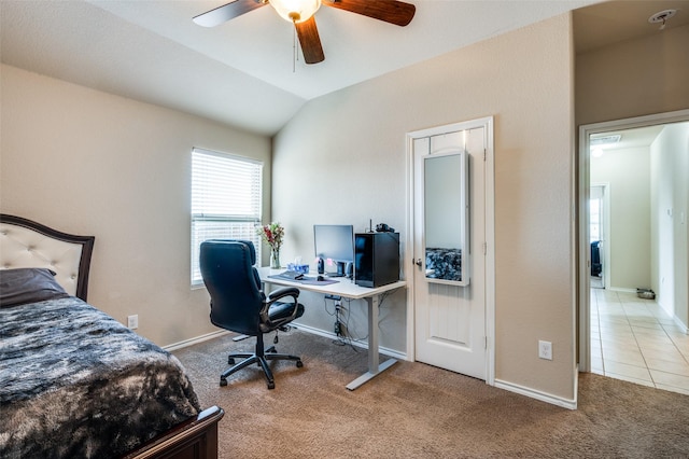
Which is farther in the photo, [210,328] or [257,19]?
[210,328]

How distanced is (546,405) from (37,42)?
430 centimetres

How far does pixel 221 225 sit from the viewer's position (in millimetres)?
3697

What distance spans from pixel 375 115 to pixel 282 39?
3.54ft

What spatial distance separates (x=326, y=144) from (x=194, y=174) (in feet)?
4.75

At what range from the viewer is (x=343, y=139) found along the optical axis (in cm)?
343

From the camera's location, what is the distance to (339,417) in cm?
208

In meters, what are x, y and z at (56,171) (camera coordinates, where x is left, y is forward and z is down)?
(2.26, 2.53, -0.45)

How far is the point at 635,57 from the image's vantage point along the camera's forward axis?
2.52 metres

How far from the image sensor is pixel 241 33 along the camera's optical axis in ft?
8.14

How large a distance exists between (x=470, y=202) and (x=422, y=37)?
1342 mm

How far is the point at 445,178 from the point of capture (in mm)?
2672

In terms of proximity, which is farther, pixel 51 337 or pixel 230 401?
pixel 230 401

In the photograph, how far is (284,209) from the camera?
4035 millimetres

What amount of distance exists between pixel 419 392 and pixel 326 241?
1.63 m

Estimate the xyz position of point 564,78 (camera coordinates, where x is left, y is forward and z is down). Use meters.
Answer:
(-1.49, 2.18, -1.02)

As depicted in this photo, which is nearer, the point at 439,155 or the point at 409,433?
the point at 409,433

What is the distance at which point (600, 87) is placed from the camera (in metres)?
2.67

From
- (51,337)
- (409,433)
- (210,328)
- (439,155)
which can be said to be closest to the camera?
(51,337)

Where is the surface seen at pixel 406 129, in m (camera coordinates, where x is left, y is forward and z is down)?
(-0.57, 2.97, -0.92)

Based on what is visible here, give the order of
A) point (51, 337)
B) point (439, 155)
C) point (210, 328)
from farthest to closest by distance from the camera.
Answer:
1. point (210, 328)
2. point (439, 155)
3. point (51, 337)

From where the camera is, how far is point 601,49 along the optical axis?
2648mm

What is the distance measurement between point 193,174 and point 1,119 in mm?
1410
